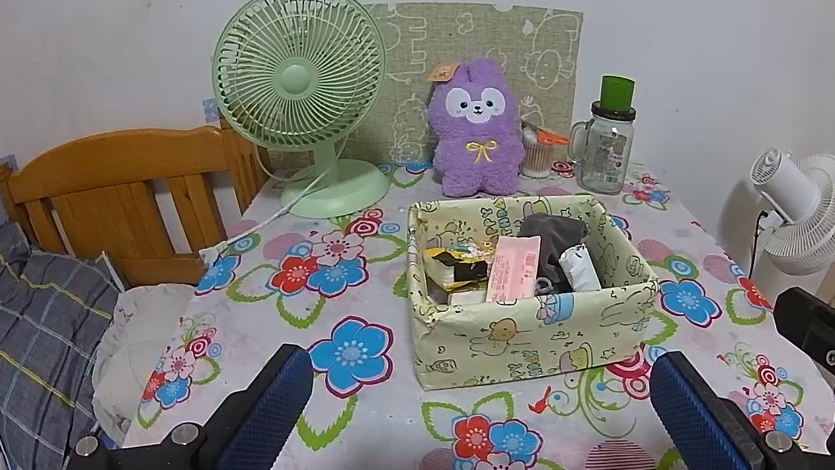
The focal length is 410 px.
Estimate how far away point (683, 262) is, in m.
0.492
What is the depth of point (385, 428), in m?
0.292
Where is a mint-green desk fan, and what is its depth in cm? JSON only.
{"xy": [299, 60], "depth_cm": 39.9}
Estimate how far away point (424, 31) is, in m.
0.608
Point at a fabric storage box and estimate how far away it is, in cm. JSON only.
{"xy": [545, 335], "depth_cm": 29.9}
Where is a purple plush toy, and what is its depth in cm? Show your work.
Position in the image: (472, 114)
Edges: (436, 133), (517, 123)
Apparent span = sqrt((517 - 436)^2 + (133 - 123)^2) = 82 px
Physical span: about 12.7 cm
Distance from the camera = focal length * physical span / apparent span = 410 * 12.7 / 82 = 63.5 cm
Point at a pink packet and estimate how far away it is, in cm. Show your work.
Position in the image: (512, 278)
Edges: (492, 266), (536, 271)
Apparent span = sqrt((536 - 492)^2 + (271 - 266)^2) = 44 px
Physical span: about 4.0 cm
Distance from the camera = focal length * physical span / apparent span = 410 * 4.0 / 44 = 37.3 cm
